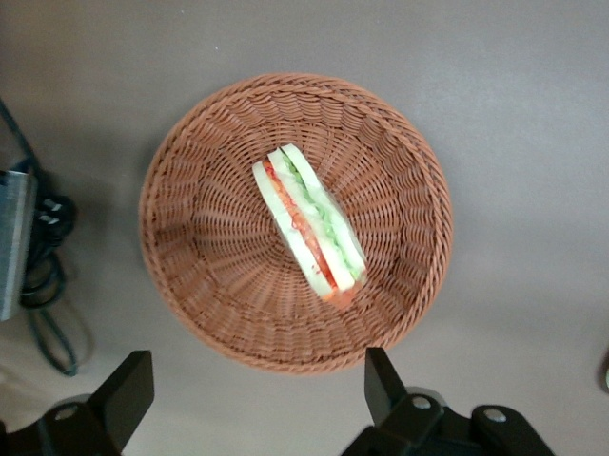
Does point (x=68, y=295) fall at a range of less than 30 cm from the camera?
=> No.
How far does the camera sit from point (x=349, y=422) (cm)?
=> 46.7
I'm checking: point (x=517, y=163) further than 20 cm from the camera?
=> Yes.
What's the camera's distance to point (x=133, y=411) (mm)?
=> 127
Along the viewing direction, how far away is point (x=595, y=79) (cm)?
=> 34.1
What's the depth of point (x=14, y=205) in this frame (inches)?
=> 12.8
